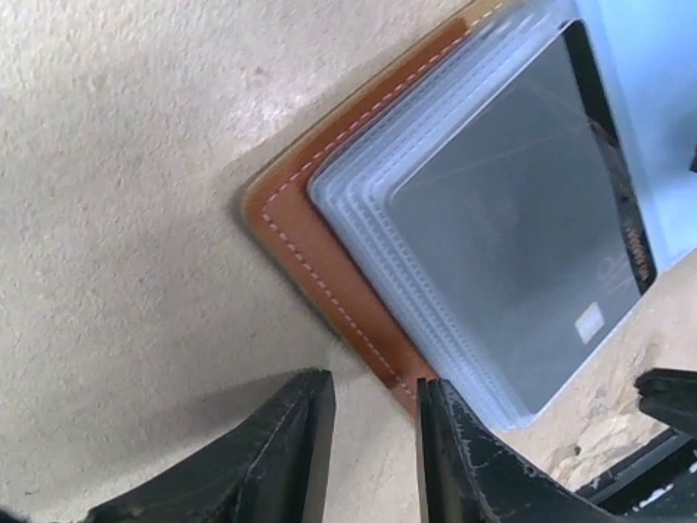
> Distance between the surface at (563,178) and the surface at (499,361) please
4.6cm
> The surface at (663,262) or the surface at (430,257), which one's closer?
The surface at (430,257)
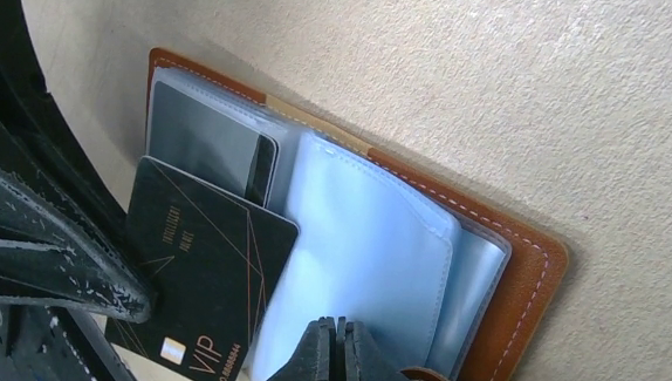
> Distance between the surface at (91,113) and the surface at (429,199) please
19.0cm
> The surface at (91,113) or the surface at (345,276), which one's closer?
The surface at (345,276)
